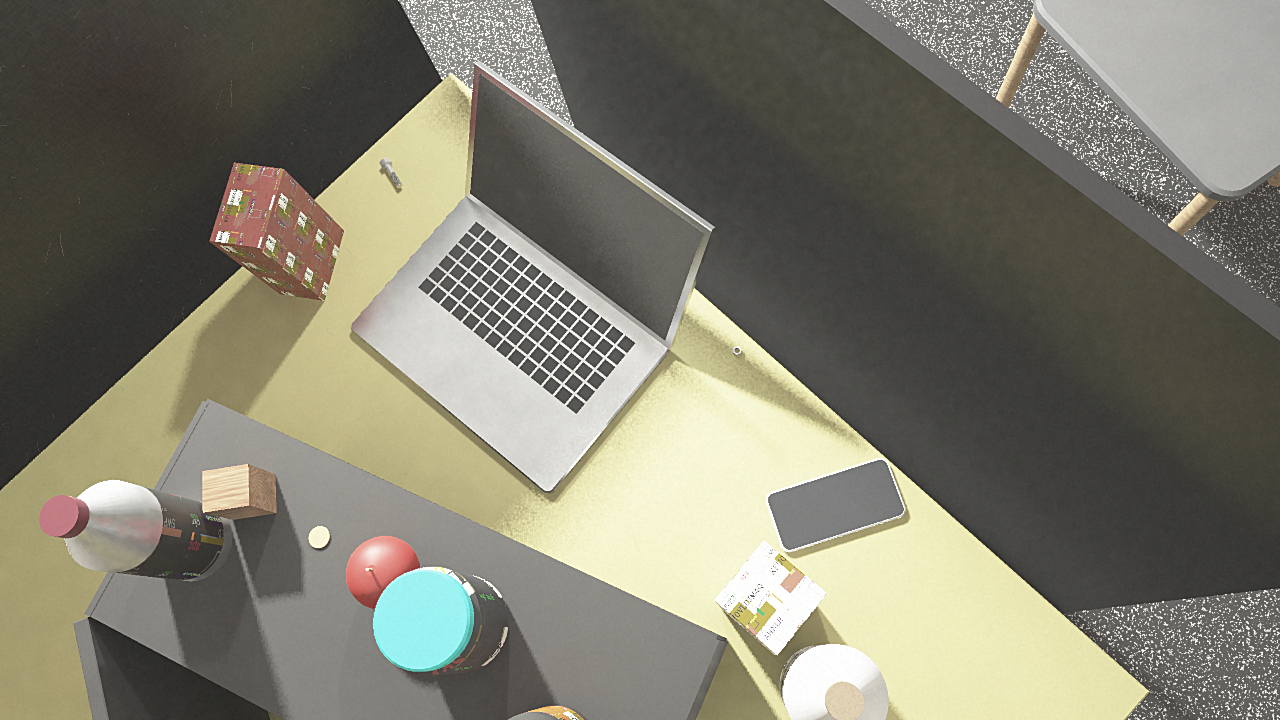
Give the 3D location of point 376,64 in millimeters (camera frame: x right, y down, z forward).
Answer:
(-358, -401, 1379)

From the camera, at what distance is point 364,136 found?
4.811 ft

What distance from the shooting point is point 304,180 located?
4.707 ft

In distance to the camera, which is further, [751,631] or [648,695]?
[751,631]

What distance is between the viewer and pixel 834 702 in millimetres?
807

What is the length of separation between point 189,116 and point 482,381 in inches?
18.27

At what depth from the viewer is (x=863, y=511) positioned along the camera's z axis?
3.746 ft

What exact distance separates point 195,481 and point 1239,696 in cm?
166.3

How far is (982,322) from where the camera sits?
1.080 meters

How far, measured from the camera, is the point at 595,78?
1.451 meters

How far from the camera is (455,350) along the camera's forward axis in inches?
48.94

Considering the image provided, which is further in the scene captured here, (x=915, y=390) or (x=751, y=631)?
(x=915, y=390)

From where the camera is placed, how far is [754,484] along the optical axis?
117.1 centimetres

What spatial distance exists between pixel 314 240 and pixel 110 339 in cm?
35.6

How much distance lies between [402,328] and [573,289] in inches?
8.59

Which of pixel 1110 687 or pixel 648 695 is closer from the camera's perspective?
pixel 648 695

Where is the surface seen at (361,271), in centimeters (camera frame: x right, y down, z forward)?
(-35.6, -11.3, 129.9)
